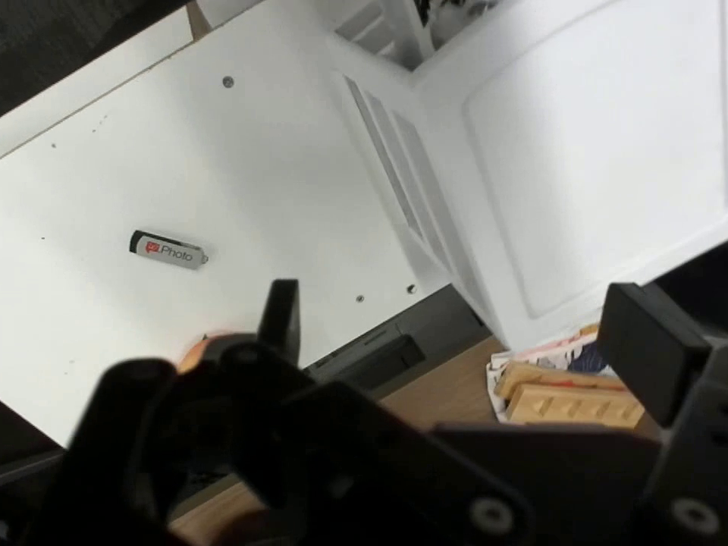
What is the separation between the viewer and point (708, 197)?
0.339m

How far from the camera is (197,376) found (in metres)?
0.113

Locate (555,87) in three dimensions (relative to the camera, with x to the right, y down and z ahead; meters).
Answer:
(0.092, -0.090, 0.273)

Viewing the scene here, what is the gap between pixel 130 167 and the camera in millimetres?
400

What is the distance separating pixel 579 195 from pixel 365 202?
19.7 cm

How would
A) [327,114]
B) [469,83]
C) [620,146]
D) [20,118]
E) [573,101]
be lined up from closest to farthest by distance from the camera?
1. [469,83]
2. [573,101]
3. [620,146]
4. [327,114]
5. [20,118]

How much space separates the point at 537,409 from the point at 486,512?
28.15 inches

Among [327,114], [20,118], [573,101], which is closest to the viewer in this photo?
[573,101]

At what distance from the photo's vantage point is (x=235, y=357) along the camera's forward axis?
0.365ft

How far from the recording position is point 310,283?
0.491 meters

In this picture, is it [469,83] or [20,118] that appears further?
[20,118]

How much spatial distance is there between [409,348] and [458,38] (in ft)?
3.341

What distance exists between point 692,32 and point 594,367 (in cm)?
57.2

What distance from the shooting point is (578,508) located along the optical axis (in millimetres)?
80

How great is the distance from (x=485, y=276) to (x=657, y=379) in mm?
188

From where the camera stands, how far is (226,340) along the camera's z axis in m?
0.471

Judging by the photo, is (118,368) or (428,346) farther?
(428,346)

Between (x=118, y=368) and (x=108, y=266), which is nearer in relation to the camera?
(x=118, y=368)

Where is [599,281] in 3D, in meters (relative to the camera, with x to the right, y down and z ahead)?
(0.144, 0.005, 0.347)

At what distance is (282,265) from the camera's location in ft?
1.556

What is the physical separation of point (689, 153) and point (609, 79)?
0.078 meters

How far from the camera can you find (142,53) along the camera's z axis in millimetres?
627

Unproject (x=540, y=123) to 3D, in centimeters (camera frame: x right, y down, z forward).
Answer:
(8.8, -7.5, 28.1)
